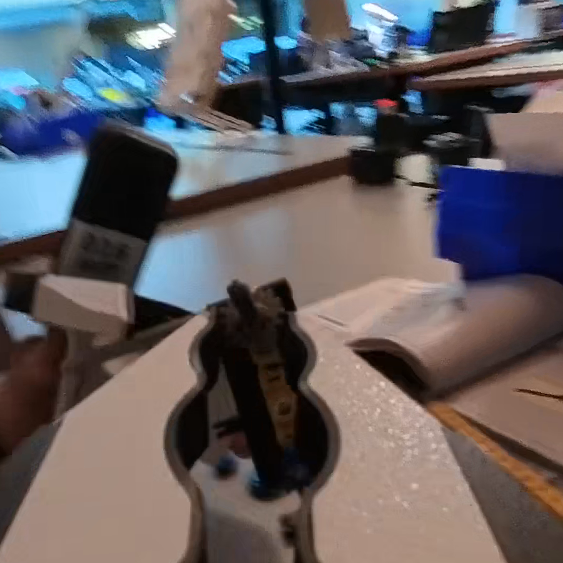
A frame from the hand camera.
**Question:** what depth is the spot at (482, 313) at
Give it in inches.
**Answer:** About 14.5 inches from the camera.

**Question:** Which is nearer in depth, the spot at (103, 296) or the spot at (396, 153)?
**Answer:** The spot at (103, 296).

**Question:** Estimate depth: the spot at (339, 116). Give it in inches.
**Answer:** Somewhere near 148.4 inches.

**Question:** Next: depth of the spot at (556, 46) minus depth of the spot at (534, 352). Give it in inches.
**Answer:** About 147.5 inches further away.

